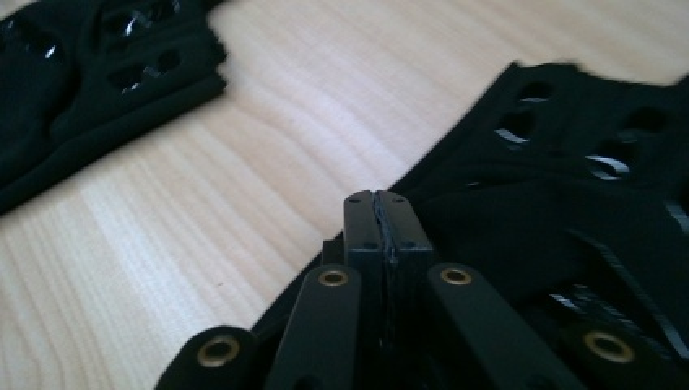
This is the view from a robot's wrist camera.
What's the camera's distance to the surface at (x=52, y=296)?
12.2 centimetres
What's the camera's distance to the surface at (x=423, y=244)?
7.5 centimetres
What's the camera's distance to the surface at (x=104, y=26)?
14.8 centimetres
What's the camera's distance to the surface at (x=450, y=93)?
14.5 centimetres
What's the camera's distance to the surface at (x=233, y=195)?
13.3 centimetres
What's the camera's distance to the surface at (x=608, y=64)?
14.6 centimetres
